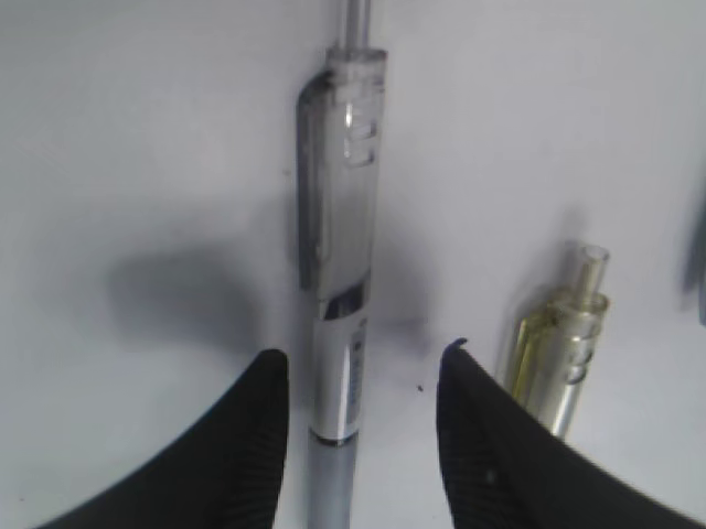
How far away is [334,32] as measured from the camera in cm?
9.5

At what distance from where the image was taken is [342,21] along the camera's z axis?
0.301 ft

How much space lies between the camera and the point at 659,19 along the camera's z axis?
99mm

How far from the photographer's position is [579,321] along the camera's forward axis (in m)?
0.12

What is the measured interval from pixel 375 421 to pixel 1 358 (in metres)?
0.09

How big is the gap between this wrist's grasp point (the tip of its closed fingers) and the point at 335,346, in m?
0.01

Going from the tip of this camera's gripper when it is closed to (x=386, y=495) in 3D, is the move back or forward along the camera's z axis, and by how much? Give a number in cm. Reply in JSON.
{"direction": "forward", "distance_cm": 2.4}

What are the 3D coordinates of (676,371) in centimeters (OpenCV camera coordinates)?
(8.0, 3.1, 13.5)

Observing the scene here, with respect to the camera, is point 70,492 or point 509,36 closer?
point 509,36

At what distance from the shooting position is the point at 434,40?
9.7 centimetres

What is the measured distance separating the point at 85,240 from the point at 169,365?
33 mm

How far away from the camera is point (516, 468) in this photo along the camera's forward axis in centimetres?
7.4

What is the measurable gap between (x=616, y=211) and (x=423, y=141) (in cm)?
4.5

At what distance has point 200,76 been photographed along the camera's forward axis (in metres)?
0.10

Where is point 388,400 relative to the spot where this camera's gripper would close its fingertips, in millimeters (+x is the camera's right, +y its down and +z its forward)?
(6, 5, 11)

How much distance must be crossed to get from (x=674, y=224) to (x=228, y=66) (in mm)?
97

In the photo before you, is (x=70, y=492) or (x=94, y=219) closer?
(x=94, y=219)

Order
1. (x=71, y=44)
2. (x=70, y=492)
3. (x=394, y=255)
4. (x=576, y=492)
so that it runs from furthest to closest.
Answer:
(x=70, y=492) > (x=394, y=255) > (x=71, y=44) > (x=576, y=492)

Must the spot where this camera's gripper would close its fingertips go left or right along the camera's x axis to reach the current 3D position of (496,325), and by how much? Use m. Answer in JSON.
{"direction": "right", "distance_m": 0.031}

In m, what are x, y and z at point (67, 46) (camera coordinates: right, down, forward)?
(-0.048, -0.034, 0.093)

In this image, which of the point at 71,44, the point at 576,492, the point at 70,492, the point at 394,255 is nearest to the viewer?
the point at 576,492

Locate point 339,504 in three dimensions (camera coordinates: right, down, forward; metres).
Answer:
(-0.004, 0.063, 0.133)

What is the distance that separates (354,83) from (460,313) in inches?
2.28

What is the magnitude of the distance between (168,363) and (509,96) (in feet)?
0.30

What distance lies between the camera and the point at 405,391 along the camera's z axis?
5.13 inches

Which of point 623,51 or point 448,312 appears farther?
point 448,312

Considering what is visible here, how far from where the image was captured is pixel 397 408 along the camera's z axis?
0.434 feet
